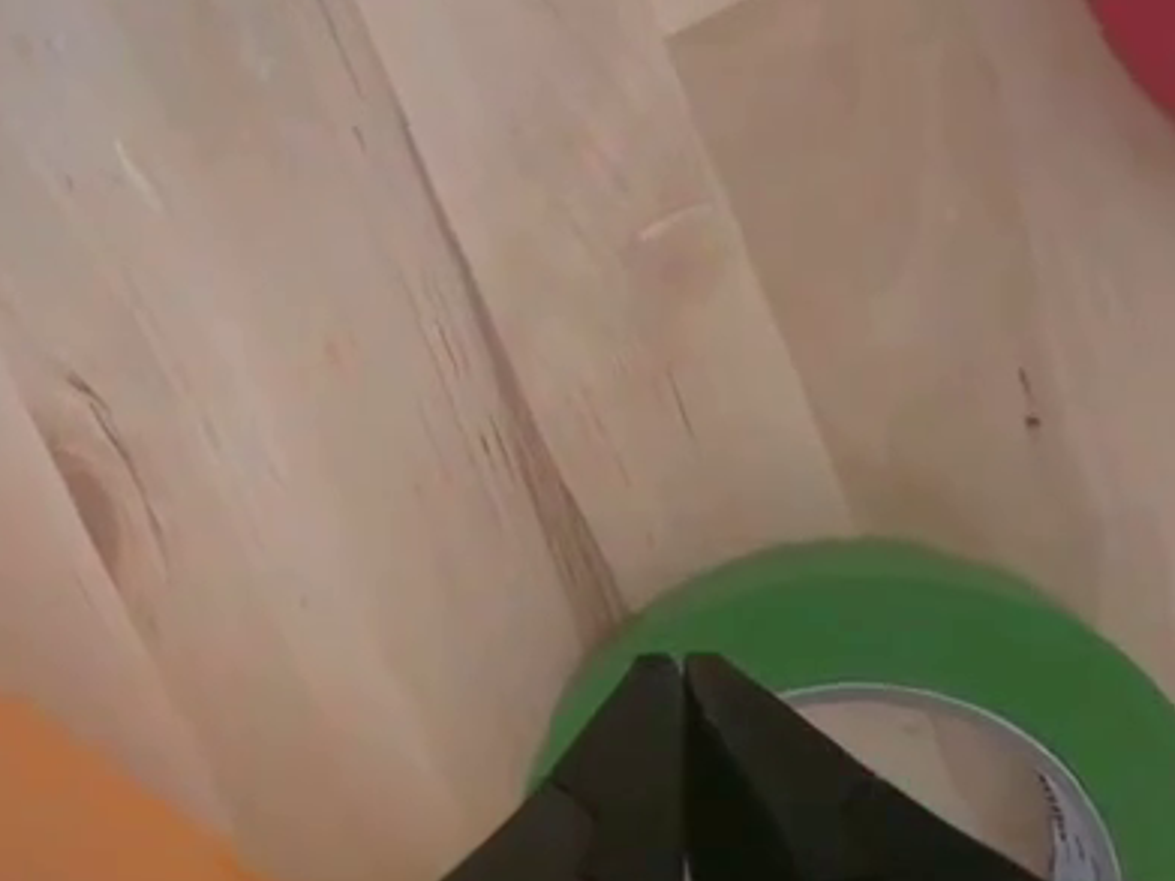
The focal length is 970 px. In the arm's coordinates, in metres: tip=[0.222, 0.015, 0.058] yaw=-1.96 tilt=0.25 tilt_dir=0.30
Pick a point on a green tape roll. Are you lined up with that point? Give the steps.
Green tape roll: pixel (827, 614)
Spot straight below the gripper: (703, 593)
Offset right in the image ~ 0.020 m
Offset up in the image ~ -0.001 m
Image right, in the arm's axes = (cos(yaw), sin(yaw)) = (cos(-1.96), sin(-1.96)) = (-0.379, -0.925)
Image up, in the arm's axes = (-sin(yaw), cos(yaw)) = (0.925, -0.379)
Move = offset right * image right + offset up * image up = 0.020 * (-0.379, -0.925) + (-0.001) * (0.925, -0.379) = (-0.009, -0.018) m
Target = tip + move = (0.222, 0.015) + (-0.009, -0.018) = (0.213, -0.003) m
Distance to move = sqrt((-0.009)**2 + (-0.018)**2) = 0.02012 m
Lined up (within 0.02 m)? 0.02012 >= 0.02, so no
